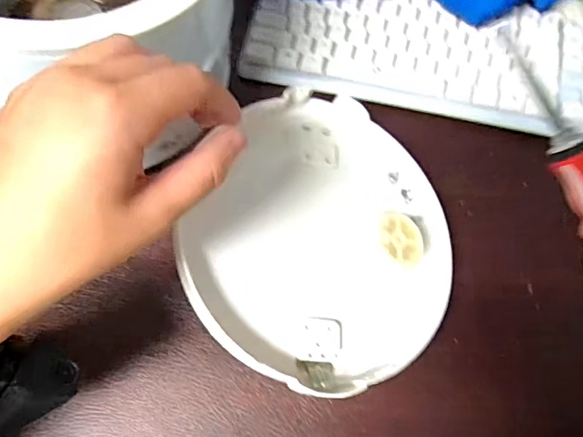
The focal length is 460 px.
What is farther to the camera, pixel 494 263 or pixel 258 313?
pixel 494 263

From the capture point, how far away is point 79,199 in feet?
0.536

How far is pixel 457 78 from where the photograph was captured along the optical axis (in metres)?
0.419

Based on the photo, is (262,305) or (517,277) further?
(517,277)

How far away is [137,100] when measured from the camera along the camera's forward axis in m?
0.166

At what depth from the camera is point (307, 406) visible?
0.334 metres

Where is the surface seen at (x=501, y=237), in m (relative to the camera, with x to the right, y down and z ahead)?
(0.177, 0.016, 0.390)

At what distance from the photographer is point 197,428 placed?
0.327m

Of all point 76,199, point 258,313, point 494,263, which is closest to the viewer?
point 76,199

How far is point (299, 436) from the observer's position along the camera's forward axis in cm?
32.8

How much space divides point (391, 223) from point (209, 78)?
19.6cm

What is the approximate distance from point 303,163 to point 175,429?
0.214 metres

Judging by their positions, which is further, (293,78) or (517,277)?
(293,78)

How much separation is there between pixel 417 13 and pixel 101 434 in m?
0.445

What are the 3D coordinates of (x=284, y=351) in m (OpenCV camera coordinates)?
(-0.004, 0.088, 0.306)

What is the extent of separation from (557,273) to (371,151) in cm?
17.1

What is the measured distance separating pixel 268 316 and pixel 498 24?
1.151 feet

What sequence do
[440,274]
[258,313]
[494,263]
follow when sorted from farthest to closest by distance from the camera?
[494,263] → [440,274] → [258,313]

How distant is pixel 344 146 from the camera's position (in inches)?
14.86

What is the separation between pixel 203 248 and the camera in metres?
0.305

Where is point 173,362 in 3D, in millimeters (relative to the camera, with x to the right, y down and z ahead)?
(-87, 106, 342)

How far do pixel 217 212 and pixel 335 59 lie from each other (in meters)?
0.202

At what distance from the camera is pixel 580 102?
0.413 m
